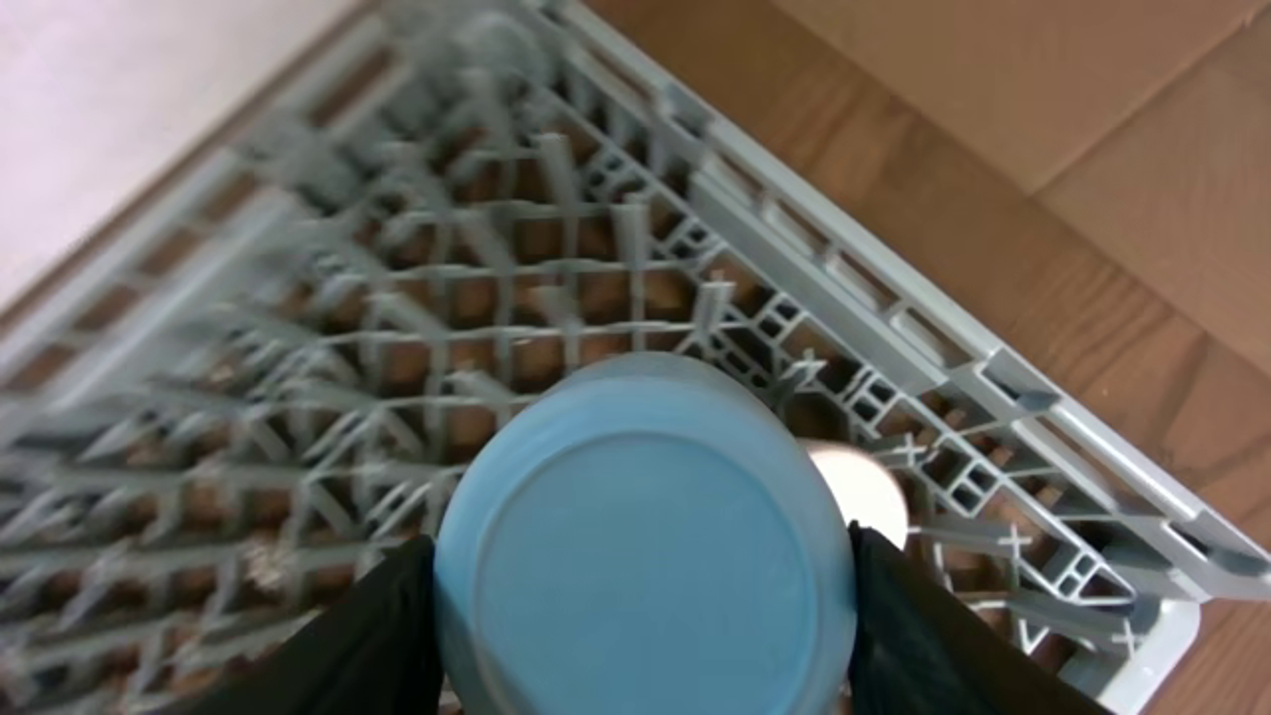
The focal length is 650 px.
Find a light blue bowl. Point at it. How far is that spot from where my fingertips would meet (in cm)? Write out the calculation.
Where the fingertips would meet: pixel (628, 591), depth ≈ 9.5 cm
Light blue bowl: pixel (646, 586), depth ≈ 8.1 cm
Forward = object depth - fingertip depth = 8.1 - 9.5 = -1.4 cm
Right of the fingertips ≈ 0.2 cm
Down from the fingertips ≈ -0.6 cm
Straight-line distance = √(forward² + right² + down²) = √((-1.4)² + 0.2² + (-0.6)²) = 1.5 cm
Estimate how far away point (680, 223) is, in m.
0.372
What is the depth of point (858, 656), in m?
0.090
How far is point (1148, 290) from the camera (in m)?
0.364
